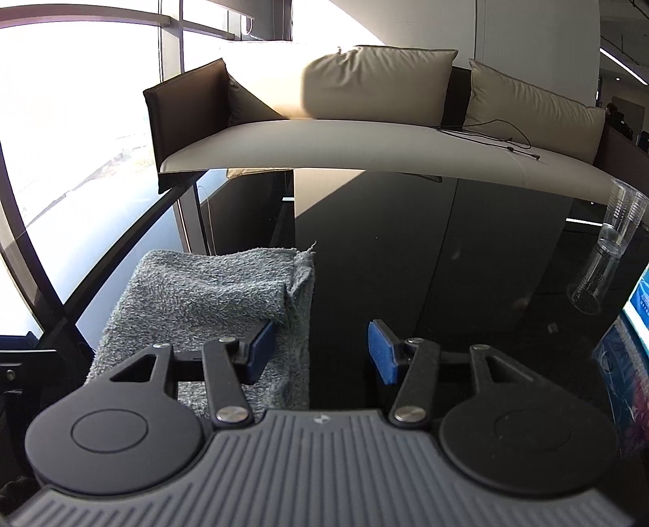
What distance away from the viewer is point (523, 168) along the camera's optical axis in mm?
699

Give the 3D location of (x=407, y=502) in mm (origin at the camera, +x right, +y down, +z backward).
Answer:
(13, 40, -36)

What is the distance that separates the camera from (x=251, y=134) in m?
0.827

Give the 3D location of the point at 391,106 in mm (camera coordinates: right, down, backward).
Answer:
(260, -602, -1056)

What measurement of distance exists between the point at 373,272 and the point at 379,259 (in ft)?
0.063

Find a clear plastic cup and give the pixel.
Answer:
(610, 249)

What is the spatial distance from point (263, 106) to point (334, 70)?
31.4 centimetres

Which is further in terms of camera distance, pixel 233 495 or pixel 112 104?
pixel 112 104

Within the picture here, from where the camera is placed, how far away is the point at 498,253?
0.269 meters

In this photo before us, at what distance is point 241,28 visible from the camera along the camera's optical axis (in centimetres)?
272.0

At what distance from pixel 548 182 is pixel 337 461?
928 mm

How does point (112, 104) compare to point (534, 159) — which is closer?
point (534, 159)

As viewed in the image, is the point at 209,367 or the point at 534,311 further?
the point at 534,311

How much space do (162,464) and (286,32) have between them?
584.2 centimetres

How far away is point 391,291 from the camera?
22.3cm

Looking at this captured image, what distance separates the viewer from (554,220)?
341 millimetres

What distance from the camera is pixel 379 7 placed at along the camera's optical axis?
1047 millimetres

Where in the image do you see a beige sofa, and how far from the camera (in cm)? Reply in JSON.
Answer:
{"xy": [365, 134], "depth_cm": 82.4}

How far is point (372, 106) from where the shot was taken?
41.49 inches
